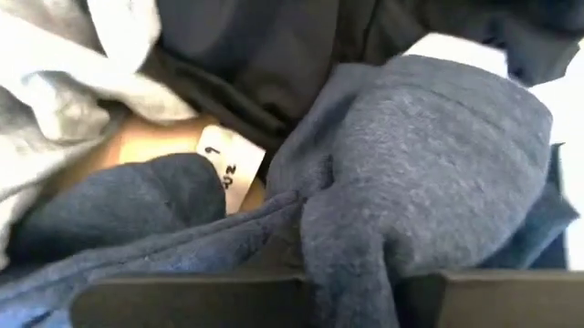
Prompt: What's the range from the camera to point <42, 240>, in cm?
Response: around 10.2 centimeters

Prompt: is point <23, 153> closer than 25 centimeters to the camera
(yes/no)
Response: yes

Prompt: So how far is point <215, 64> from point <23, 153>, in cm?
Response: around 7.6 centimeters

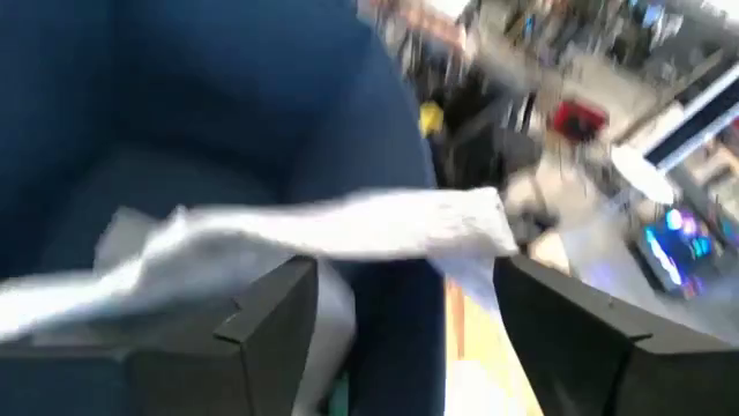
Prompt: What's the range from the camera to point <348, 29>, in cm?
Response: around 38.5 centimeters

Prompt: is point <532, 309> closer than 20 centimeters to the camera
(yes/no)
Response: yes

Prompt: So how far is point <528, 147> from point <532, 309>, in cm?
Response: around 27.9 centimeters

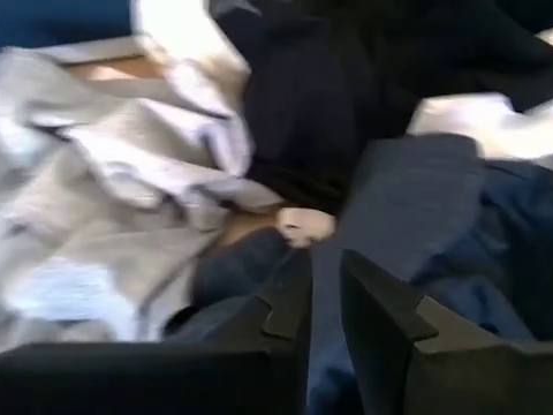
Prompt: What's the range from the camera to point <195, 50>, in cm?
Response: around 24.8 centimeters

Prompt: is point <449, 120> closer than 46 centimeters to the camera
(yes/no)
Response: yes

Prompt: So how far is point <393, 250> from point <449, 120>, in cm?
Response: around 9.8 centimeters

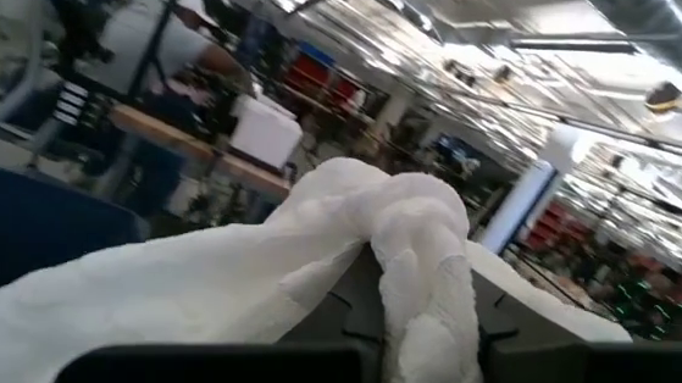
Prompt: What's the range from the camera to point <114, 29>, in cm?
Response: around 212.3 centimeters

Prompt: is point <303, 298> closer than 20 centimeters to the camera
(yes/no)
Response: yes

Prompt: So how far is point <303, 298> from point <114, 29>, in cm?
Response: around 249.7 centimeters

